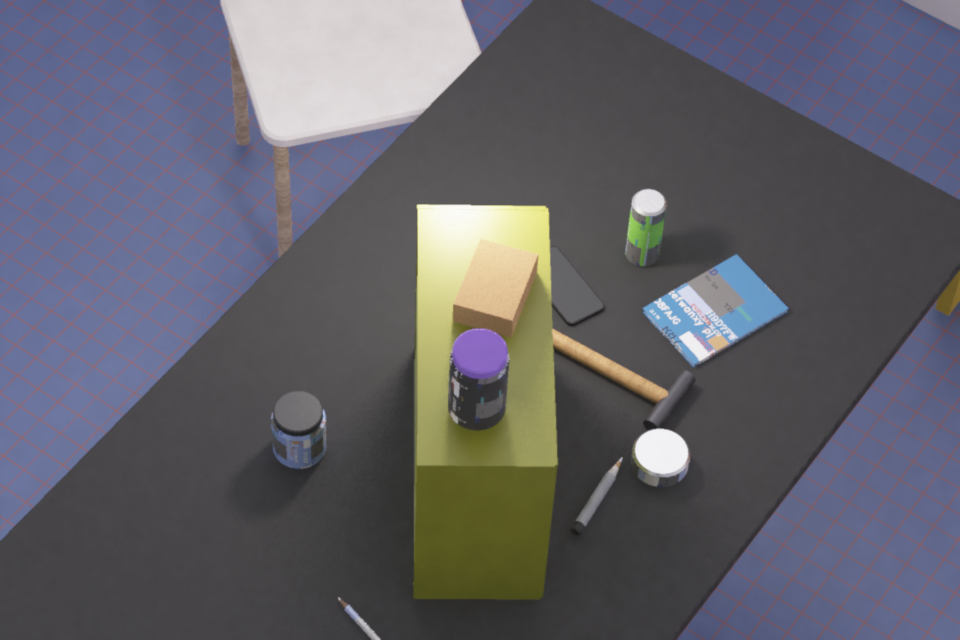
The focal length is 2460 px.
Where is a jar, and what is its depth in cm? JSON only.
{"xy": [298, 429], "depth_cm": 354.0}
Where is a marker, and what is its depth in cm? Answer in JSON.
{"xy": [595, 500], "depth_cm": 358.4}
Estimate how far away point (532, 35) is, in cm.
414.1
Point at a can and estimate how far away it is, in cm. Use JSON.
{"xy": [645, 227], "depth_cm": 377.7}
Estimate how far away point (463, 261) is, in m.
3.415
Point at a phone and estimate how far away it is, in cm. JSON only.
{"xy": [571, 291], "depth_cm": 381.6}
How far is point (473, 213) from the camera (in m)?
3.465
